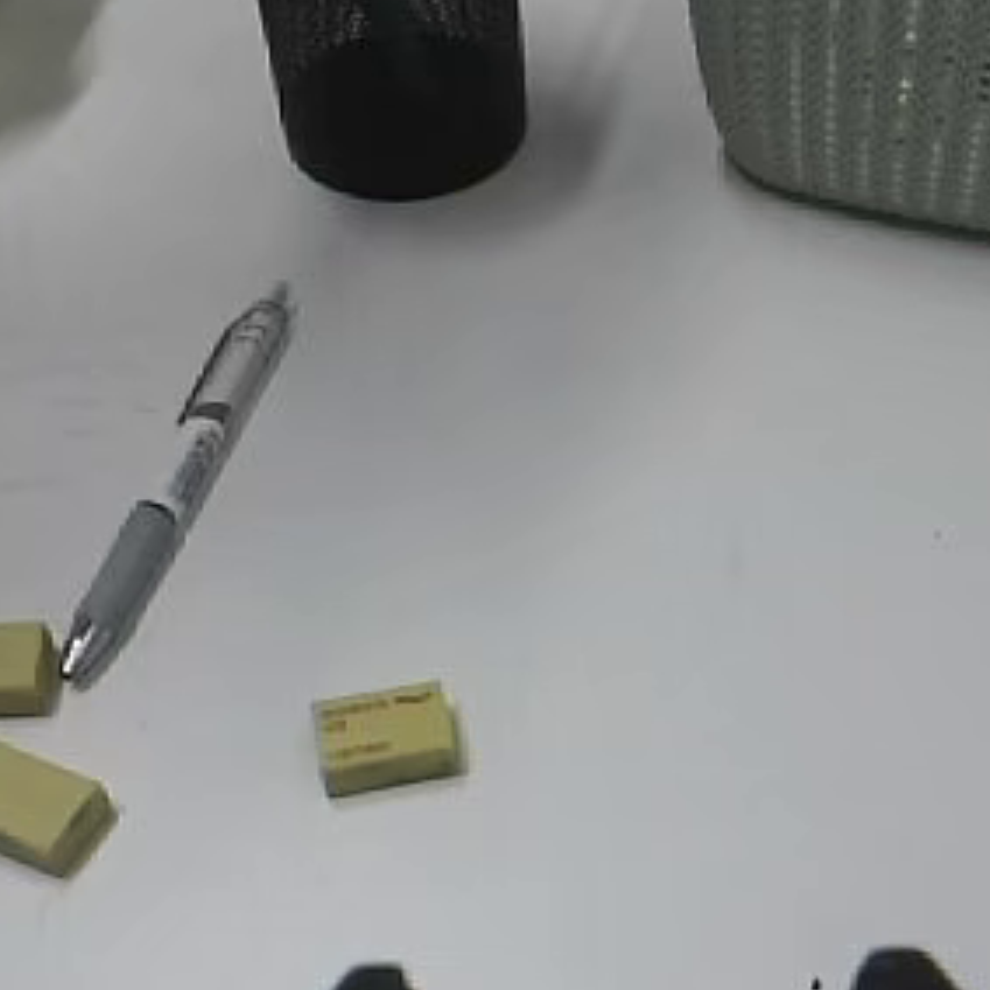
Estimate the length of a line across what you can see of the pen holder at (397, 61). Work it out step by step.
Actual size ≈ 7.1 cm
Opposite edges: (278, 82), (522, 82)
Size in pixels = 522 − 278 = 244 px
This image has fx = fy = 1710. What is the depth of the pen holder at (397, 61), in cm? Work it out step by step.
Distance from the camera = focal length × actual size / size in pixels = 1710 × 7.1 / 244 = 49.8 cm
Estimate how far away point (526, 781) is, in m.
0.396
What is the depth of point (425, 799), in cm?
39.3
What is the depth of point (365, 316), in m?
0.485
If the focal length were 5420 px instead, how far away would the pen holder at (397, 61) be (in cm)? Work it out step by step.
Distance from the camera = focal length × actual size / size in pixels = 5420 × 7.1 / 244 = 157.7 cm
